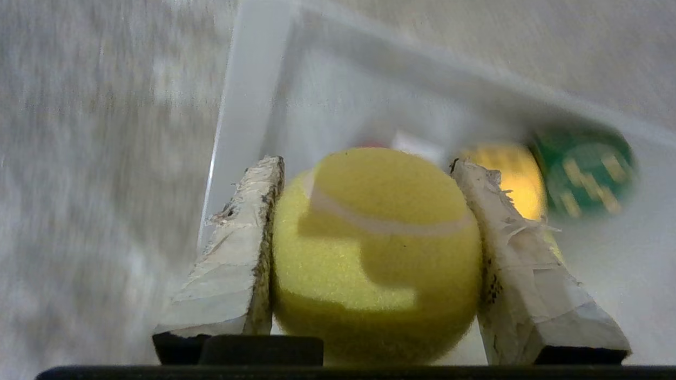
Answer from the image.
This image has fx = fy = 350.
Looking at the surface at (273, 142) and the surface at (38, 354), the one further back is the surface at (38, 354).
Of the two, the surface at (109, 216) and the surface at (587, 76), the one nearest the camera is the surface at (587, 76).
From the lens, the surface at (145, 312) is about 39.2 centimeters away.
The surface at (616, 49) lies at a distance from the surface at (109, 216) of about 44.7 centimeters.
The surface at (38, 354) and the surface at (145, 312) are 20.0 centimeters apart.
Relative to the camera, the surface at (536, 115) sits at a depth of 25.2 centimeters.
A straight line from the surface at (273, 142) to the surface at (536, 115) would be 20.4 centimeters long.
The range from the camera to the surface at (616, 49) is 23.0 centimeters.
